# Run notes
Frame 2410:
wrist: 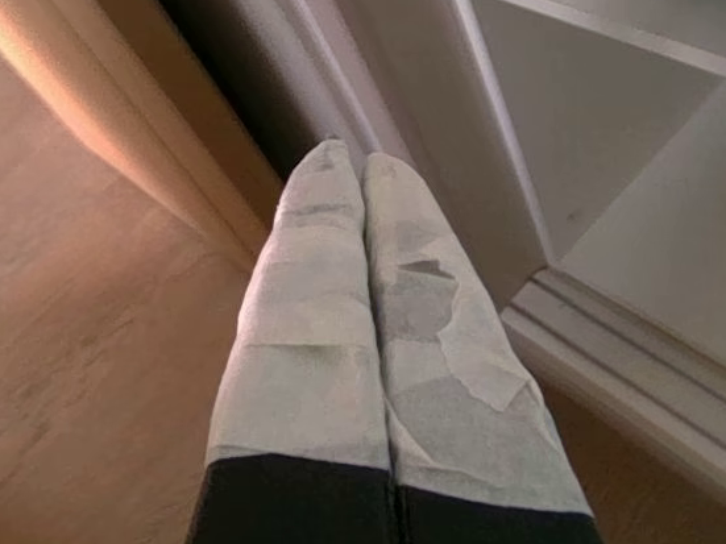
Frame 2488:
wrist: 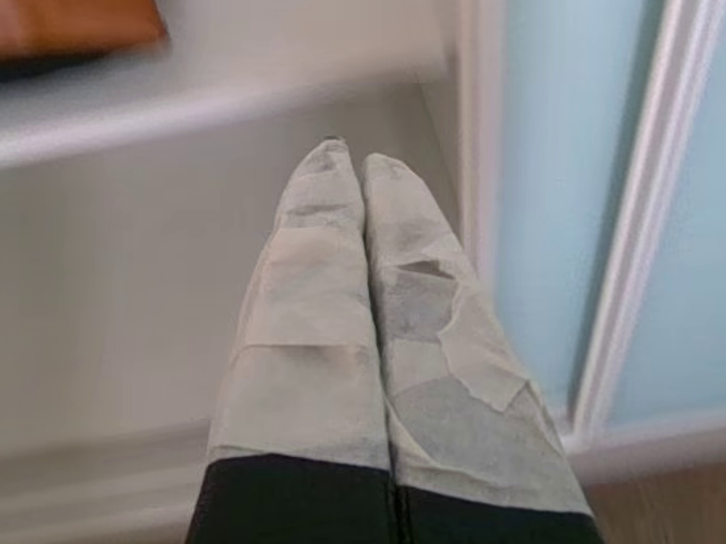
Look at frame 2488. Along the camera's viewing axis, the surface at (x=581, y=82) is 20.7 inches out.
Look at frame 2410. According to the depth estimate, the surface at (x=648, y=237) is 42.1 inches from the camera.
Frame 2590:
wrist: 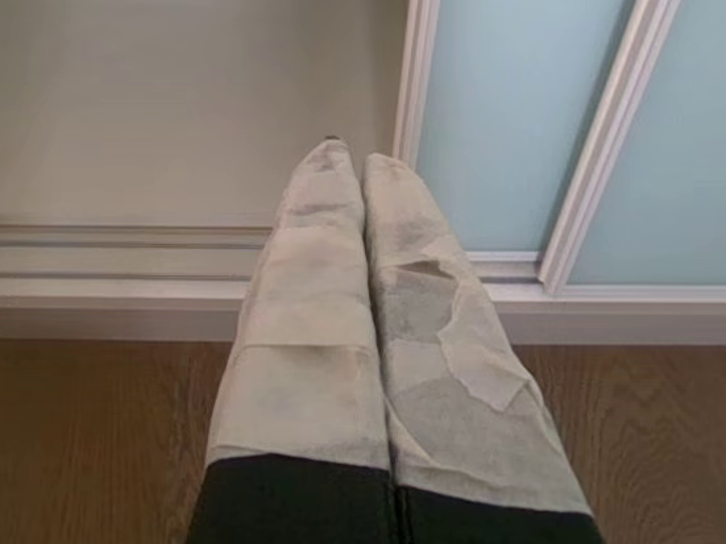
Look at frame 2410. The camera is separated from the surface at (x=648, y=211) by 42.8 inches.
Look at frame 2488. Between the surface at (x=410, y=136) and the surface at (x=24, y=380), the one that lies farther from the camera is the surface at (x=410, y=136).
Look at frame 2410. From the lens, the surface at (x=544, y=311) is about 42.1 inches away.
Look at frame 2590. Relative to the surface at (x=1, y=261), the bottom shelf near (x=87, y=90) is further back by 6.2 inches.
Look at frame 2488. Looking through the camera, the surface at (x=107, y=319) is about 41.8 inches away.
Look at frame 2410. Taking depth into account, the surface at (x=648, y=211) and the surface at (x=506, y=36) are 15.0 inches apart.
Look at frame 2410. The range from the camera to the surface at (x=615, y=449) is 40.6 inches.
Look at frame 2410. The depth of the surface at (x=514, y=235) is 40.8 inches.
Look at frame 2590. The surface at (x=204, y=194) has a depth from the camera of 38.4 inches.
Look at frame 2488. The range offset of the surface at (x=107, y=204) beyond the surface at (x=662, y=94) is 24.6 inches.
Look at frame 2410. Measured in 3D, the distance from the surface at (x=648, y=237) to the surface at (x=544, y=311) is 6.1 inches.
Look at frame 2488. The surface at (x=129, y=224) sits 45.3 inches from the camera.
